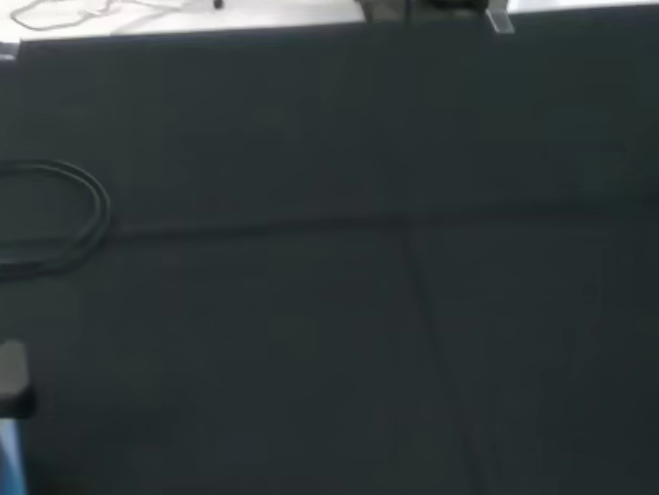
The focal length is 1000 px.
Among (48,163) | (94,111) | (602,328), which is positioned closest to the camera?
(602,328)

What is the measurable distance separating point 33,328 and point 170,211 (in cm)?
15.6

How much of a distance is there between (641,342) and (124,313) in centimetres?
35.0

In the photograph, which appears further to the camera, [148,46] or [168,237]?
[148,46]

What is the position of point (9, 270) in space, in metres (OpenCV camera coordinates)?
(-0.234, 0.017, 0.724)

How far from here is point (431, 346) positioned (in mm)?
673

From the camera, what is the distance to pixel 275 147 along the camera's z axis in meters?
0.858

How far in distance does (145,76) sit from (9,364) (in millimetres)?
508

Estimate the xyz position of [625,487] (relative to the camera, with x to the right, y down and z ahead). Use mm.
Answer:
(170, 139, 586)

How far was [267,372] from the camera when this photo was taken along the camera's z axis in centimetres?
65.0

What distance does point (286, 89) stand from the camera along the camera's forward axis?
36.80 inches

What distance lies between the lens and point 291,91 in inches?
36.70

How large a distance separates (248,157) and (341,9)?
165.2 centimetres

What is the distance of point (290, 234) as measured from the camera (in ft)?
2.512

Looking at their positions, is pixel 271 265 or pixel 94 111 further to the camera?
pixel 94 111

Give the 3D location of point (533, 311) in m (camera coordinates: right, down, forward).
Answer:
(0.140, 0.045, 0.702)

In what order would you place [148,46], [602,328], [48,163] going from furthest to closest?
[148,46], [48,163], [602,328]

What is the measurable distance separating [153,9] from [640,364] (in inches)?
77.11

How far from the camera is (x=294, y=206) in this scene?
0.794 metres

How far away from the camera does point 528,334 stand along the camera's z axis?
26.94 inches

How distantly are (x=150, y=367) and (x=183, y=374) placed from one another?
23 mm

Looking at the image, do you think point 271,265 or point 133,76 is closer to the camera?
point 271,265

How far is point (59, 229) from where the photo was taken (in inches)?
30.05
